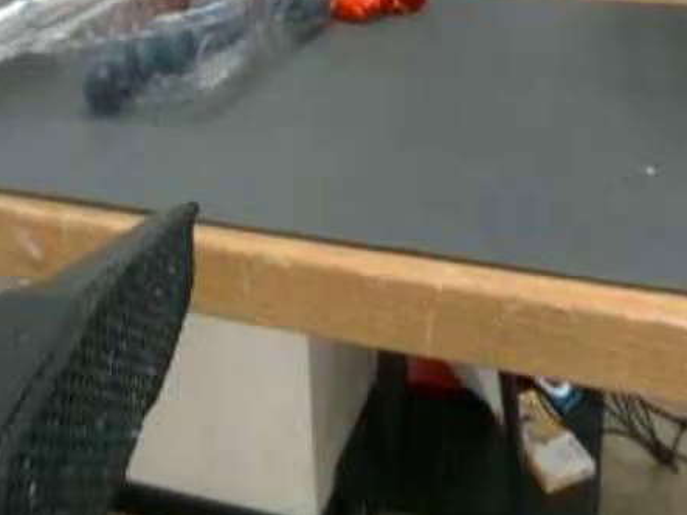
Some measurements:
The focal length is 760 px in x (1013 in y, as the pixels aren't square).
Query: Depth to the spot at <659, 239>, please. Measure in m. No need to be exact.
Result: approx. 0.26 m
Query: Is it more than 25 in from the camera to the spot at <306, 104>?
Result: no
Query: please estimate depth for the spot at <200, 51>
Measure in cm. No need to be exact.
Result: approx. 42 cm
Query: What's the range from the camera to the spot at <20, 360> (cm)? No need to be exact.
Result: approx. 9 cm
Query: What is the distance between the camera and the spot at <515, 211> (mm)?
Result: approx. 282 mm
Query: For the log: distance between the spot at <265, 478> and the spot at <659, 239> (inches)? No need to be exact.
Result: approx. 42 in
